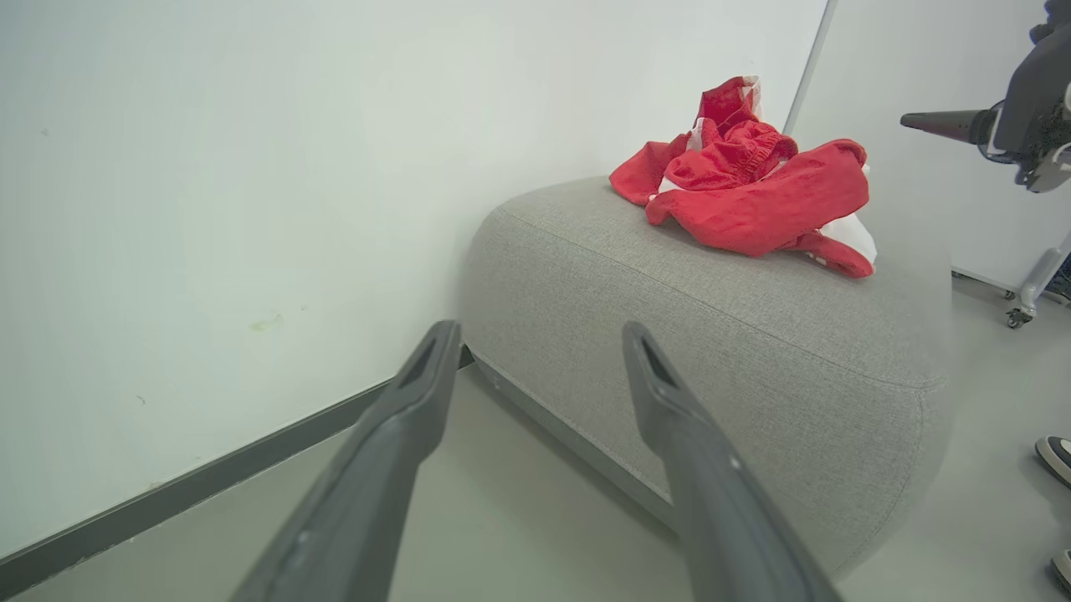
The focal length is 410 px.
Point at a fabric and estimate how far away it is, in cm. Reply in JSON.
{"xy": [805, 348], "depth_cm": 34.4}
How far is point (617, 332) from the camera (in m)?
0.43
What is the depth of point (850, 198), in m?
0.38
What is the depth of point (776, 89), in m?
1.25
